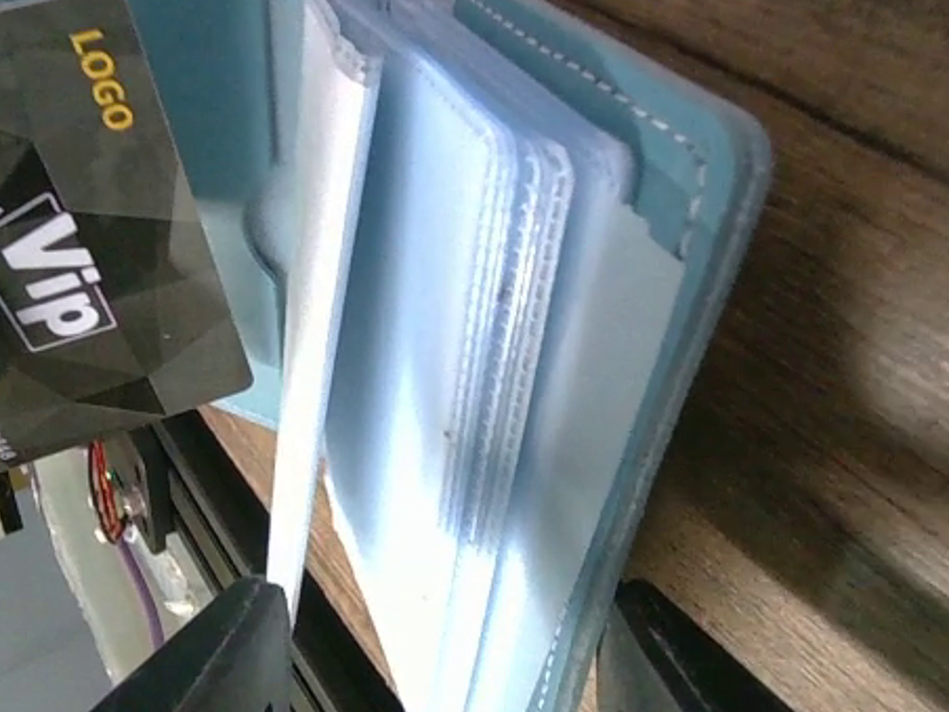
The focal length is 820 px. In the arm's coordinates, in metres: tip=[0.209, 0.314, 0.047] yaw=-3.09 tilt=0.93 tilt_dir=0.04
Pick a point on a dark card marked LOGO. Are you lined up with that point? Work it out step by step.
Dark card marked LOGO: pixel (30, 257)
Going straight down, the gripper lands at: (499, 595)
Error right in the picture ≈ -0.072 m
Error up in the picture ≈ 0.031 m
Picture right, in the arm's axes = (cos(yaw), sin(yaw)) = (cos(-3.09), sin(-3.09)) = (-0.999, -0.052)
Picture up, in the arm's axes = (-sin(yaw), cos(yaw)) = (0.052, -0.999)
Move = error right × picture right + error up × picture up = -0.072 × (-0.999, -0.052) + 0.031 × (0.052, -0.999) = (0.074, -0.027) m
Target = tip + move = (0.209, 0.314) + (0.074, -0.027) = (0.283, 0.287) m
Distance to move = √(0.074² + (-0.027)²) = 0.079 m
Lined up (within 0.02 m)? 0.079 ≥ 0.02, so no
